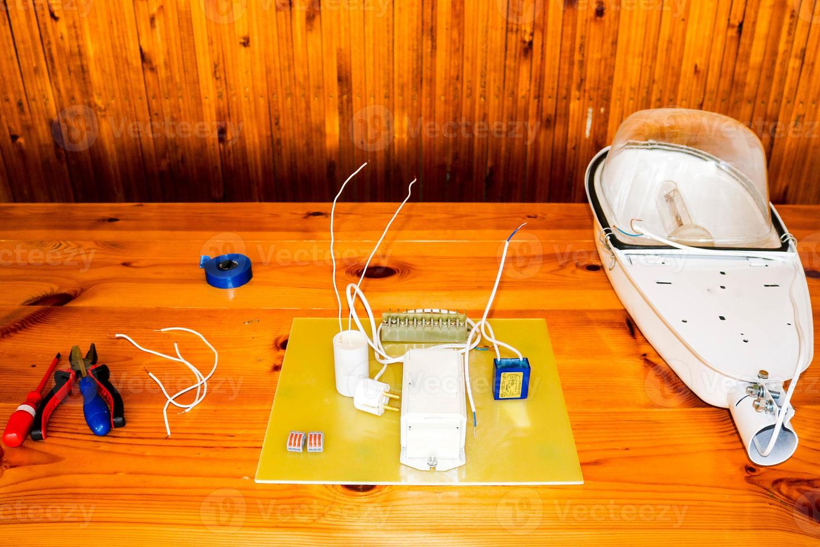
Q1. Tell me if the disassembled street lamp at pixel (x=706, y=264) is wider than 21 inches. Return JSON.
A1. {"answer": false}

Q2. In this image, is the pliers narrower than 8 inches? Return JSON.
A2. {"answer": true}

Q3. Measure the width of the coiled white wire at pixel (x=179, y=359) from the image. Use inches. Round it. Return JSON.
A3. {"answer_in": 4}

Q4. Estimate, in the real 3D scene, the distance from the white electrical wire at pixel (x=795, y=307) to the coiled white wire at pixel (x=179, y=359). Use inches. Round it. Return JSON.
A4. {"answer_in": 29}

